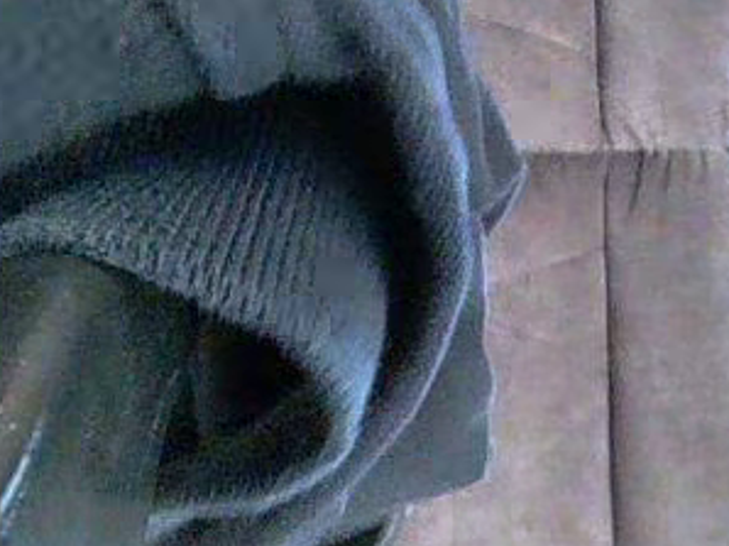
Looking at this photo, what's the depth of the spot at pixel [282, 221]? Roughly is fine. Maybe 8cm.
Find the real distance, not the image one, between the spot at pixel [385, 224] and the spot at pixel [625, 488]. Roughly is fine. Around 91cm, point to point.
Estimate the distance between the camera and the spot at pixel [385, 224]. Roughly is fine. 10cm or so.
